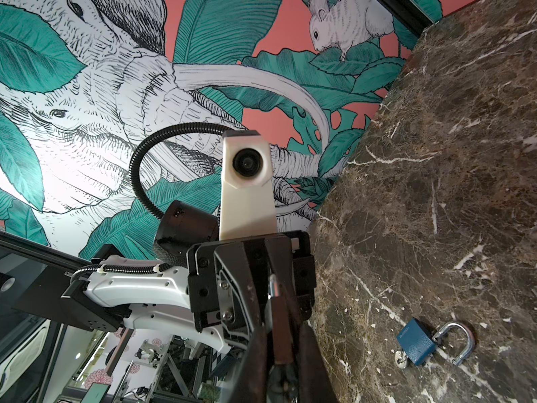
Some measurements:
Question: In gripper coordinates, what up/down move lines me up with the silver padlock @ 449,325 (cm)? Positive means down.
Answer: +13

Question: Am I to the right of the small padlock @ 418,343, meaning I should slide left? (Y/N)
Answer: N.

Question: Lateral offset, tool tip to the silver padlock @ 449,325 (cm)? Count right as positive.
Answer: +19

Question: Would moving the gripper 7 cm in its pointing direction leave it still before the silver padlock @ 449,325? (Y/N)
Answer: Y.

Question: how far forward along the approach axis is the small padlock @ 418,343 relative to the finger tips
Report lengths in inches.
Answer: 4

